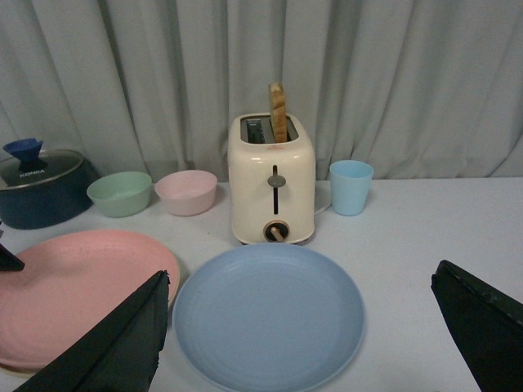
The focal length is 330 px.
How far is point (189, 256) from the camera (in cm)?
51.4
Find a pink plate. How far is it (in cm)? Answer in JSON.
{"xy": [77, 290], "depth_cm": 44.7}
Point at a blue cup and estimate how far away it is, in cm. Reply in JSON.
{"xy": [351, 186], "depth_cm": 56.5}
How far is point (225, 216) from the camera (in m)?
0.611
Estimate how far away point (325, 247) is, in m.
0.530
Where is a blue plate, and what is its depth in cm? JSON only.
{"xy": [268, 314], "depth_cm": 40.8}
